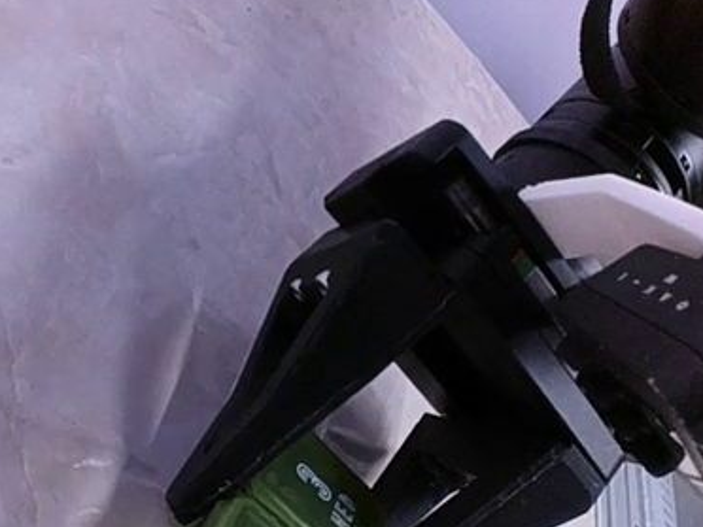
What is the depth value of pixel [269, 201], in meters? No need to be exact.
approx. 0.23 m
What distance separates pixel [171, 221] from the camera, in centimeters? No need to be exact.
approx. 19 cm
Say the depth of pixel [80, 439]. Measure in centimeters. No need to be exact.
approx. 14 cm
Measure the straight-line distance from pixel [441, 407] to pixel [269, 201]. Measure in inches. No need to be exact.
approx. 4 in
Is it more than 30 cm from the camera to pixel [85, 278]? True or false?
false
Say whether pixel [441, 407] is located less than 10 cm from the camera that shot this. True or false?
false
